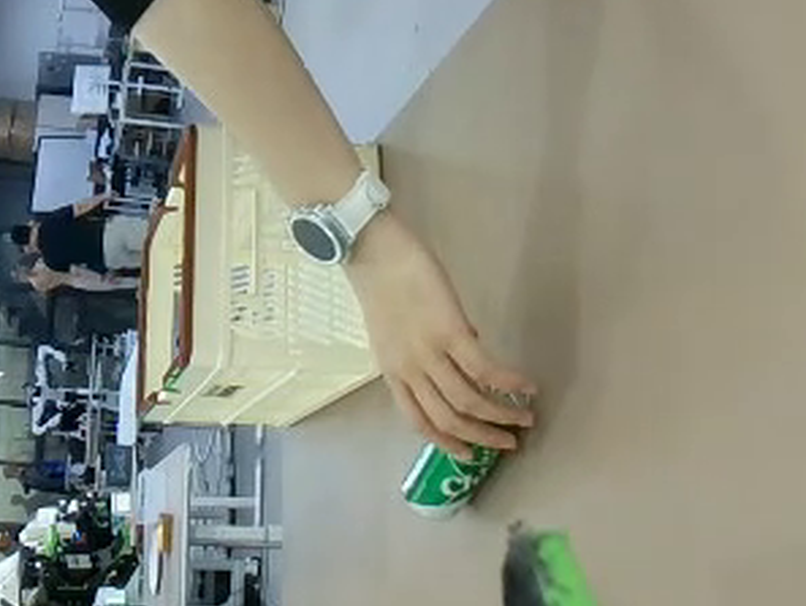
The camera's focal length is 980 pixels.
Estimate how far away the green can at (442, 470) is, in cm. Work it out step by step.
Actual size ~ 5.0 cm
Edge pixels: (419, 455), (473, 491)
Size in the image = sqrt((473 - 419)**2 + (491 - 455)**2) = 65 px
Distance = focal length * actual size / size in the image = 980 * 5.0 / 65 = 75.4 cm
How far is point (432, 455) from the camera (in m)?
0.720
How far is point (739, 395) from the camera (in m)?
0.458
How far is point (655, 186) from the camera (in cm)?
54.7
